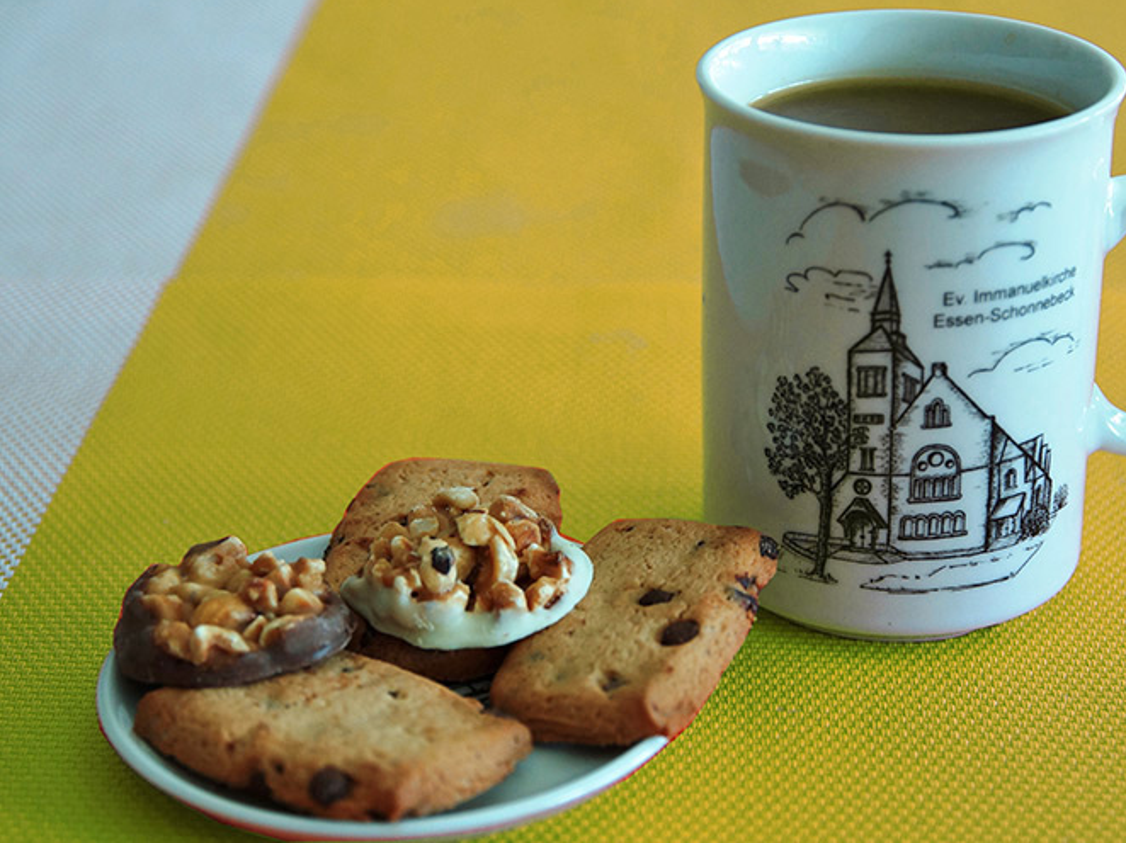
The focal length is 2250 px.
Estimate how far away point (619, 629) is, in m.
0.413
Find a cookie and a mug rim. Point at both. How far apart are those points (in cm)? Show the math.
Cookie: pixel (339, 738), depth ≈ 38.4 cm
Mug rim: pixel (904, 138), depth ≈ 40.0 cm
Difference across the image ≈ 14.4 cm
Depth difference = 40.0 - 38.4 = 1.6 cm
Straight-line distance = √(difference across the image² + depth difference²) = √(14.4² + 1.6²) = 14.5 cm
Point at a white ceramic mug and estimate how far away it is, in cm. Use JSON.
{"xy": [924, 322], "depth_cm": 41.5}
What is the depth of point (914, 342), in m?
0.417
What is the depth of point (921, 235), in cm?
40.8
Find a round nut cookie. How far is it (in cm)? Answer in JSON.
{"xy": [228, 617], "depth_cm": 40.4}
